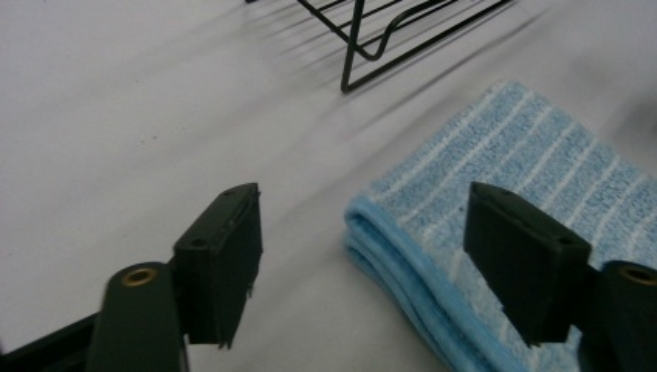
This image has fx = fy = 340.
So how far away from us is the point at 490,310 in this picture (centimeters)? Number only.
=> 12.9
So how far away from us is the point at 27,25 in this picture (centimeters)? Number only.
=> 20.2
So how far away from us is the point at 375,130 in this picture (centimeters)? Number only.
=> 19.4
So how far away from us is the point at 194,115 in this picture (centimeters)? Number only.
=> 18.5
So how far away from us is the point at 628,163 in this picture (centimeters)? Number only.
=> 17.1
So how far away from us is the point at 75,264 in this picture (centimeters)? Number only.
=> 14.1
